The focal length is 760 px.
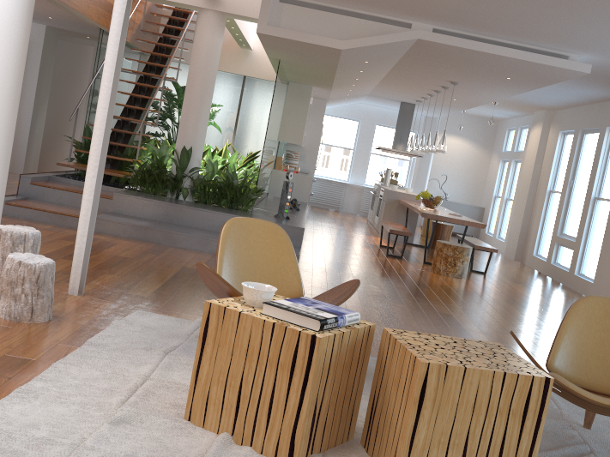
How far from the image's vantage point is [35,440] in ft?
8.97

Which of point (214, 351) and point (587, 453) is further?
point (587, 453)

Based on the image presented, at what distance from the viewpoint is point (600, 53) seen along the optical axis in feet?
24.4

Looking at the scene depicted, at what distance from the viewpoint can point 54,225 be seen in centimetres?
767

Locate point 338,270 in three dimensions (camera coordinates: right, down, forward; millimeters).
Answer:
(364, 454, 8221)

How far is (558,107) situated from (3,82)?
9.83 meters

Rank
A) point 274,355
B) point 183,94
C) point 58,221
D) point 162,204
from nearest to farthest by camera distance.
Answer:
point 274,355, point 58,221, point 162,204, point 183,94

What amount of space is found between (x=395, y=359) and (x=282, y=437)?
531mm

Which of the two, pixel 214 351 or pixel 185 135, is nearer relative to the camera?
pixel 214 351

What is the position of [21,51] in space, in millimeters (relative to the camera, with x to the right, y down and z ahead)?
(-1741, -1092, 4767)

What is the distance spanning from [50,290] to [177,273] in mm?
2119

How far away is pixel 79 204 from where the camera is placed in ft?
27.3

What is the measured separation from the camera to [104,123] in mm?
4861

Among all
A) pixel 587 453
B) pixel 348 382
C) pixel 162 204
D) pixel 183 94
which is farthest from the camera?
pixel 183 94

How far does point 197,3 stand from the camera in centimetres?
871

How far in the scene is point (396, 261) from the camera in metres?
10.1

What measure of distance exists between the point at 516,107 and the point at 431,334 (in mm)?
11185

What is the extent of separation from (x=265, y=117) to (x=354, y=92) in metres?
1.74

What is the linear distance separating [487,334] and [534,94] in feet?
20.7

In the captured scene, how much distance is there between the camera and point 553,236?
11.8 metres

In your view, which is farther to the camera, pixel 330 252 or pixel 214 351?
pixel 330 252

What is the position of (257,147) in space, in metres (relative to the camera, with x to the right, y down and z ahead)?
(-0.81, -1.41, 13.22)

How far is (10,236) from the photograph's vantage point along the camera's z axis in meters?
4.51
